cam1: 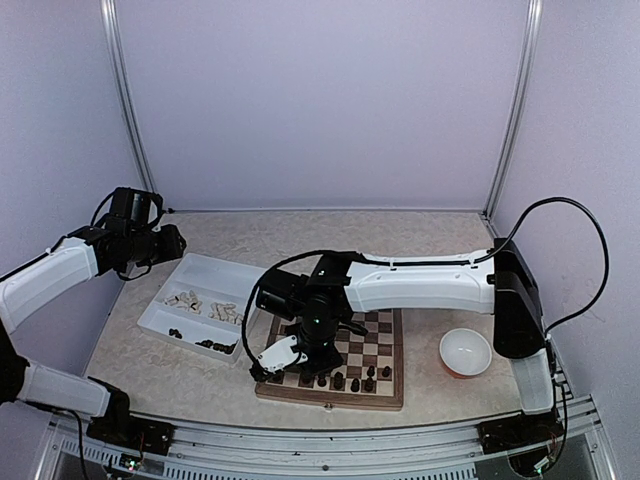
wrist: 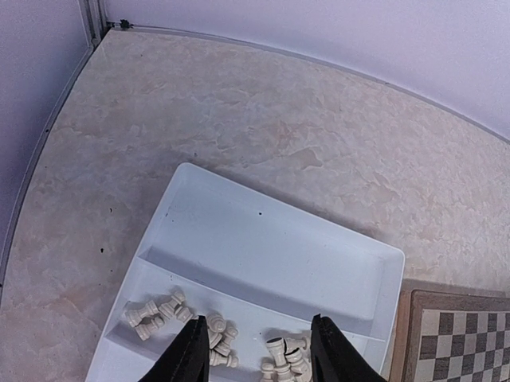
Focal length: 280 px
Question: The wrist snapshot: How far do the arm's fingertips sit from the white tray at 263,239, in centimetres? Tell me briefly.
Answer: It's 20.0 centimeters.

